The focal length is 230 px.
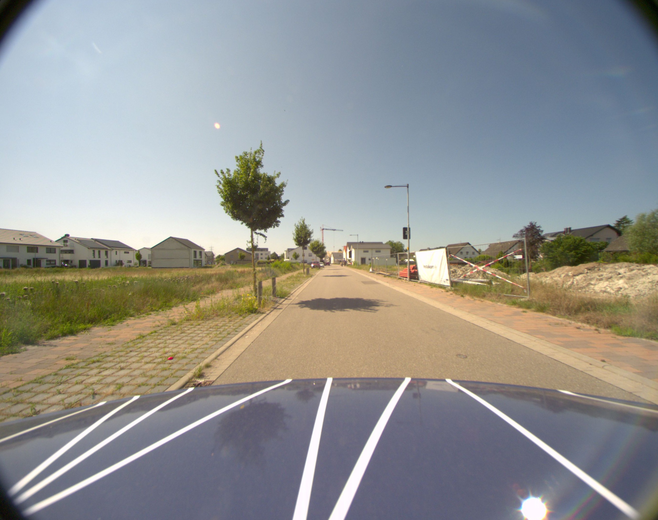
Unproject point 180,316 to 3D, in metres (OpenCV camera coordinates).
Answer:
(-4.50, 1.61, 6.92)

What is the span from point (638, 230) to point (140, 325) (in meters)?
44.0

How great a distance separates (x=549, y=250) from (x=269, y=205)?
142 feet

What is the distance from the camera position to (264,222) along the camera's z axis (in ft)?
28.1

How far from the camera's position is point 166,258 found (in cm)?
7003

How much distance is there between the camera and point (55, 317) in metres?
5.08

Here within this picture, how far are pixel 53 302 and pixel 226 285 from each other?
24.4 ft

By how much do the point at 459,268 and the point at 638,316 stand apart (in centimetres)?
3198

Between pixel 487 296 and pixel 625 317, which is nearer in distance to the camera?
pixel 625 317

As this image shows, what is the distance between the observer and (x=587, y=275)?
909 inches

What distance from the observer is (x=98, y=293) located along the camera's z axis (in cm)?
653

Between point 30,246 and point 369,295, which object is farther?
point 30,246

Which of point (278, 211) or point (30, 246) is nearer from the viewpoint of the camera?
point (278, 211)

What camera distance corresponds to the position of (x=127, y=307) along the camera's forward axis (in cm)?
654

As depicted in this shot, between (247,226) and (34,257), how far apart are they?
7682 cm

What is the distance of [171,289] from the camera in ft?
29.0

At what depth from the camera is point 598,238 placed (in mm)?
50622

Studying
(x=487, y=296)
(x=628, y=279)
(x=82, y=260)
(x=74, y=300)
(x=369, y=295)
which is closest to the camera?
(x=74, y=300)

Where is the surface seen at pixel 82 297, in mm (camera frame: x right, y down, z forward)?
(-6609, 921, 6167)

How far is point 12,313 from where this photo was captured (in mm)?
5134

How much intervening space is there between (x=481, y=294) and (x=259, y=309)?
308 inches

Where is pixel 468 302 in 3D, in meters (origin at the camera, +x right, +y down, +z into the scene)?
(4.94, 1.43, 8.28)

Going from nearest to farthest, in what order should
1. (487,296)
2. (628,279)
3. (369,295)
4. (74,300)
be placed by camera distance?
(74,300) → (487,296) → (369,295) → (628,279)
